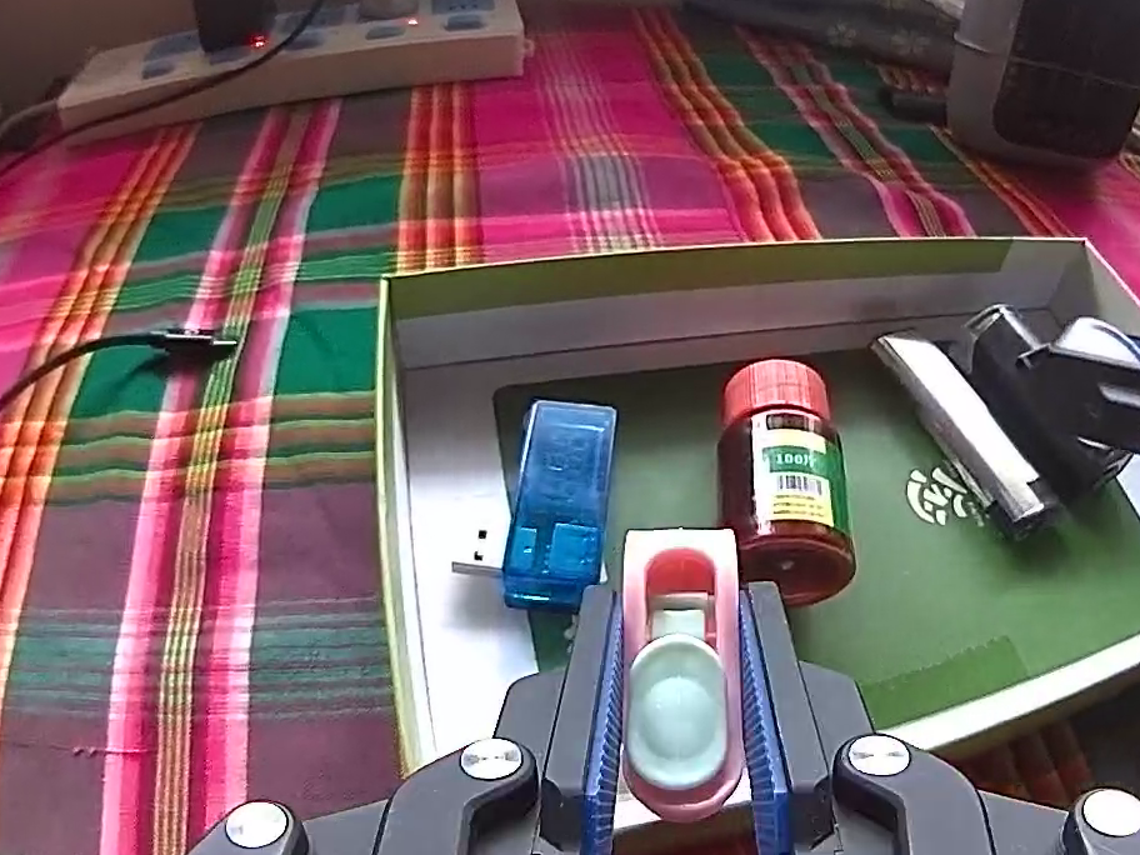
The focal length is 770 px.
Prompt: Suppose the image were accidentally flipped horizontally. Would the power strip then show up to the left or right of the pale green oval insert?
Response: Right.

Prompt: If the plaid cloth near (50, 561) must end up exactly halfway across the photo, which way does it travel, right or left?
Response: Right.

Prompt: Going sideways from the left border of the picture to the power strip, would the path cross the pale green oval insert's horizontal position?
Response: No.

Prompt: Using the usual image convention with the origin at the top-left corner, which has a greater row index: the power strip or the red-capped bottle near (784, 480)?
Response: The red-capped bottle.

